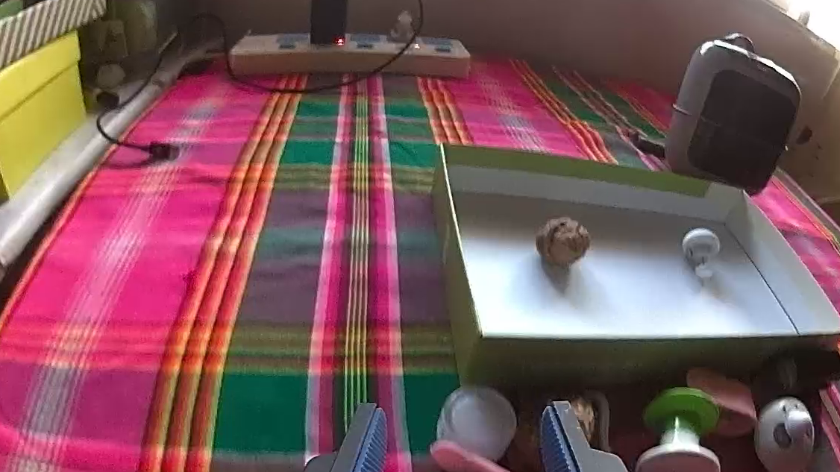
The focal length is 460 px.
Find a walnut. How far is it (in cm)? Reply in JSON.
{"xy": [565, 239], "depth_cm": 23.3}
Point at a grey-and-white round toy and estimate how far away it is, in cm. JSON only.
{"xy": [784, 438], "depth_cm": 16.9}
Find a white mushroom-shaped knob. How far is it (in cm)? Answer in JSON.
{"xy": [701, 246], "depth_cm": 26.7}
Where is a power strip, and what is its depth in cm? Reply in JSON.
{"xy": [270, 54], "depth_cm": 38.7}
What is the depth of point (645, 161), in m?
0.387
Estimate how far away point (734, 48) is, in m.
0.302
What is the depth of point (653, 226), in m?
0.299
